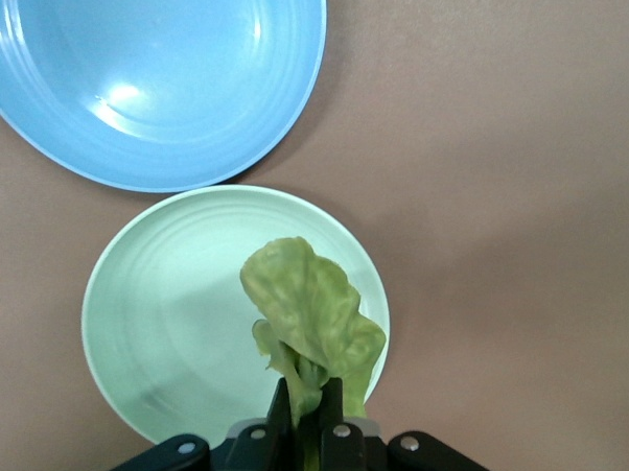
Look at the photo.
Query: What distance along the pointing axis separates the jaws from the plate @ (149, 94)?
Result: 10.6 centimetres
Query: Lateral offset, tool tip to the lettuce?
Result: 0.3 centimetres right
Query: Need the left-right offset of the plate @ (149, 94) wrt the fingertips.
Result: 10.5 centimetres left
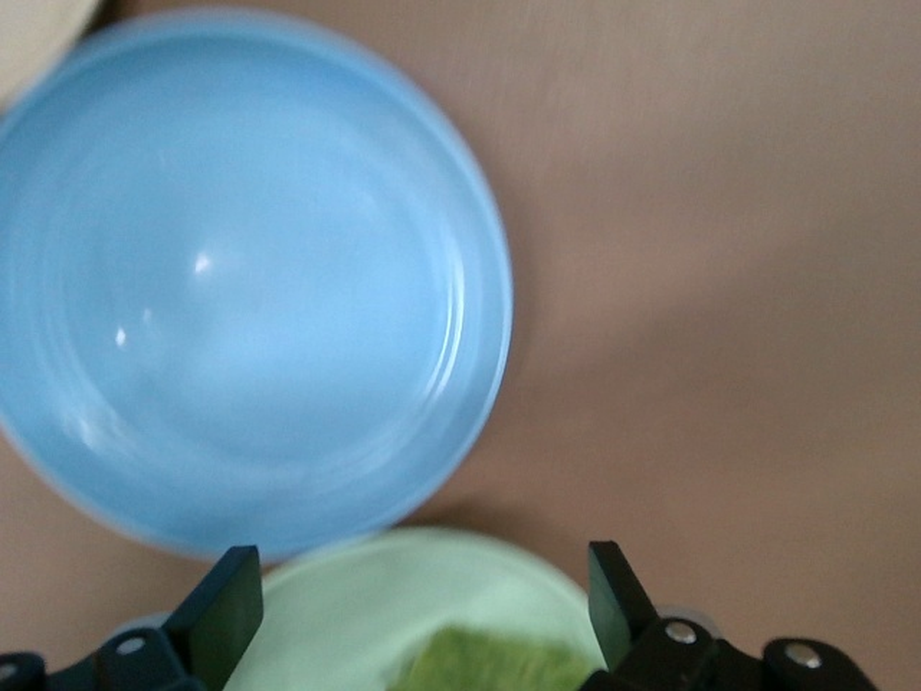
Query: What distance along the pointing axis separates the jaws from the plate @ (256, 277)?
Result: 7.4 centimetres
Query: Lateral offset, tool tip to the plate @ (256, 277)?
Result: 7.3 centimetres left
